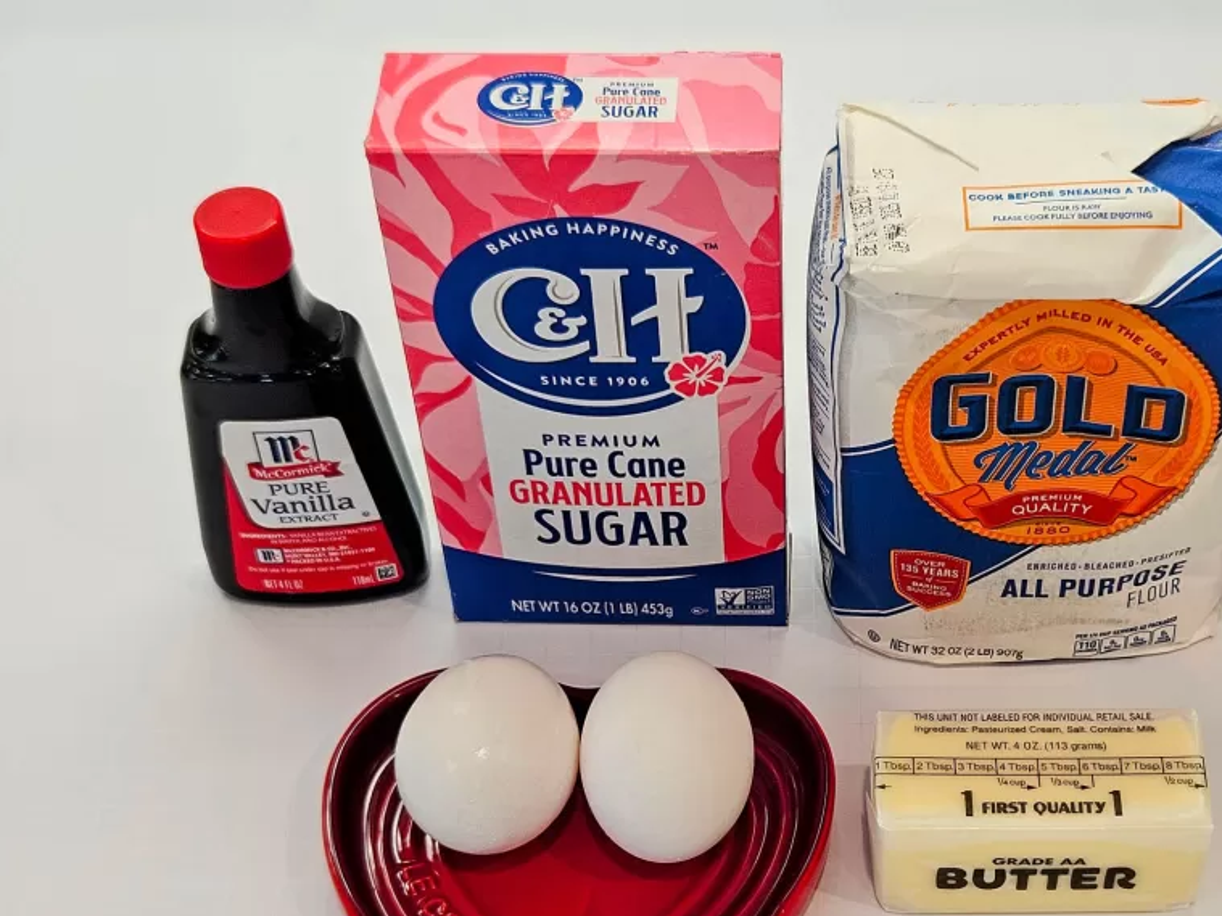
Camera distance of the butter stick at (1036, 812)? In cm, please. 69.1 cm
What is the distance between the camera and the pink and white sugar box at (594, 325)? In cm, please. 70.4 cm
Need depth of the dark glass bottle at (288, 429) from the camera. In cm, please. 73.6 cm
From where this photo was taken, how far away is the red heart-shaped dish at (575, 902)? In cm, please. 70.6 cm
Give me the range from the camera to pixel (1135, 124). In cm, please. 70.2 cm
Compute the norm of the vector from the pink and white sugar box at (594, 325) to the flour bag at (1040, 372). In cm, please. 10.7 cm
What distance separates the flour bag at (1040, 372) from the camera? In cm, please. 69.7 cm
